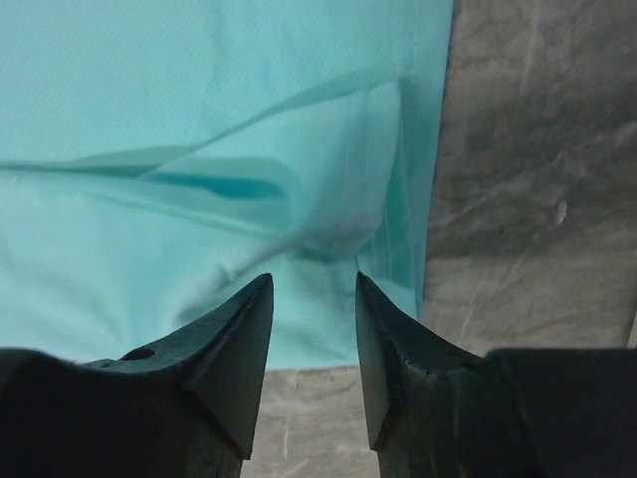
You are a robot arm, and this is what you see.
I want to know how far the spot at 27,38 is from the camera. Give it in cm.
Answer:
13.6 cm
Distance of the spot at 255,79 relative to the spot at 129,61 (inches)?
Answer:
1.8 in
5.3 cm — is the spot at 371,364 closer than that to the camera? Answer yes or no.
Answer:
no
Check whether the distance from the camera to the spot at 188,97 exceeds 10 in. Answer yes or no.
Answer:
no
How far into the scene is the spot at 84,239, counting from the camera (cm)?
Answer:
17.6 cm
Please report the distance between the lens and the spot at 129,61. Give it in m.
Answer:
0.135 m
